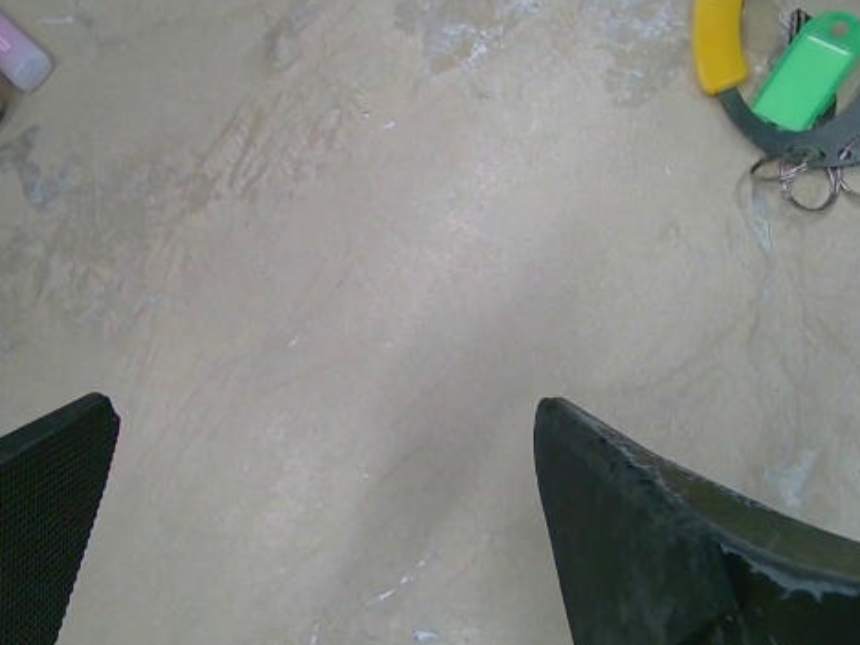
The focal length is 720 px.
In the pointing direction, the distance still to close between the jaws and the green key at <816, 63> is 15.3cm.
Compared with the jaws, the green key at <816, 63> is off to the right.
